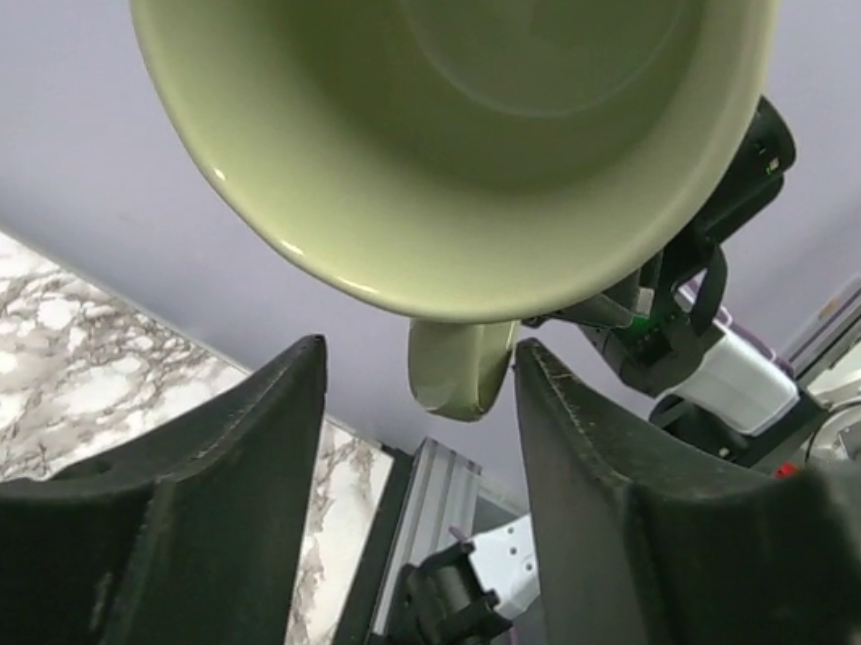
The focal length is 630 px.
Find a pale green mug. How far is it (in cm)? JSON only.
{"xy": [468, 94], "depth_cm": 16.1}
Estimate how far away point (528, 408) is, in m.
0.121
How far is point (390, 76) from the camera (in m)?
0.153
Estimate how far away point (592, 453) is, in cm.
8.0
